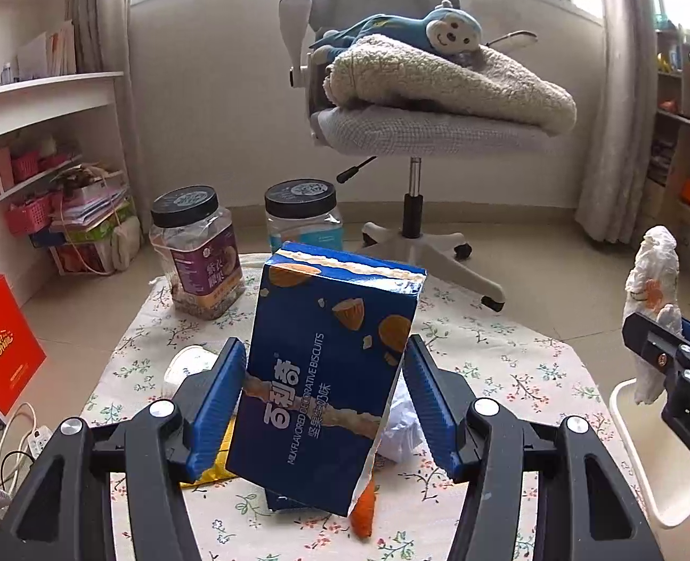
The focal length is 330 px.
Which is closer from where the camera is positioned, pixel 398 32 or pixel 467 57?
pixel 398 32

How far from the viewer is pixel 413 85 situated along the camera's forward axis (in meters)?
0.462

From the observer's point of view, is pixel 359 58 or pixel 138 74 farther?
pixel 138 74

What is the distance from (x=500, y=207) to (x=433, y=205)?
0.331m

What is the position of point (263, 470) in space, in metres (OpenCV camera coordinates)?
(-0.031, 0.075, 0.111)

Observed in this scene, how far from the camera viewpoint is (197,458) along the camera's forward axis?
0.065 m

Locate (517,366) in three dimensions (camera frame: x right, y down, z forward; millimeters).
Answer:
(215, 109, 360)

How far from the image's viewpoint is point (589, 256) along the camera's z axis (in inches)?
44.18

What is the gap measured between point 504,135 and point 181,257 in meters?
0.562

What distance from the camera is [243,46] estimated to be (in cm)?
95.7

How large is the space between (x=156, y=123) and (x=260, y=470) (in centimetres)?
139.4

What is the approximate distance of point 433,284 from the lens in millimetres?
528

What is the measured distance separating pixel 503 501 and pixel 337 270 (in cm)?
8.6

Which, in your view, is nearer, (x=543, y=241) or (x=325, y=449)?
(x=325, y=449)

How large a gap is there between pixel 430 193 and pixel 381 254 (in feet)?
1.961

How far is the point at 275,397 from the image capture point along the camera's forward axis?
111 millimetres

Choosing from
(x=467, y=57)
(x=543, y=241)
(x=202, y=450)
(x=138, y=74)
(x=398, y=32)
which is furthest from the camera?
(x=543, y=241)

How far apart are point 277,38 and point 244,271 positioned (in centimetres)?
97.6

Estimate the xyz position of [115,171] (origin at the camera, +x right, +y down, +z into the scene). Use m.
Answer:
(-0.892, -0.416, 1.004)

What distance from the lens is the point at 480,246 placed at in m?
1.202

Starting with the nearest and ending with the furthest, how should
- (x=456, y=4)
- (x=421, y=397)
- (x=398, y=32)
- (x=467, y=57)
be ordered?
(x=421, y=397), (x=398, y=32), (x=467, y=57), (x=456, y=4)

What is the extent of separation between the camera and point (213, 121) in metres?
1.104

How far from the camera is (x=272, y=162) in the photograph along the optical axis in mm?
1225
